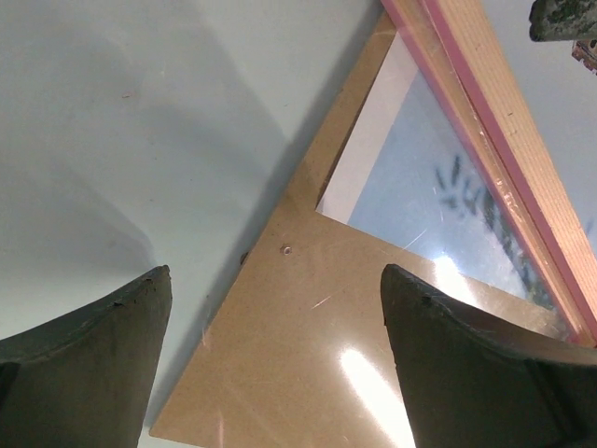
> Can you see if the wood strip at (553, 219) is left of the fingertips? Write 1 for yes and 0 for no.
0
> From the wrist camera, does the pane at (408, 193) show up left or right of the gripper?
Right
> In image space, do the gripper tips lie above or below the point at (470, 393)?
Above
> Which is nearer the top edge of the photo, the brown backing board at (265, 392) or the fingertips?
The fingertips
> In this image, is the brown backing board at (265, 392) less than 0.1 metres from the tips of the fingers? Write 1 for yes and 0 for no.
1
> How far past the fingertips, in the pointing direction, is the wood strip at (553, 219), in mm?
About 41 millimetres
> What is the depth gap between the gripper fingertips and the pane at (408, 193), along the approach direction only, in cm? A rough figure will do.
About 5 centimetres
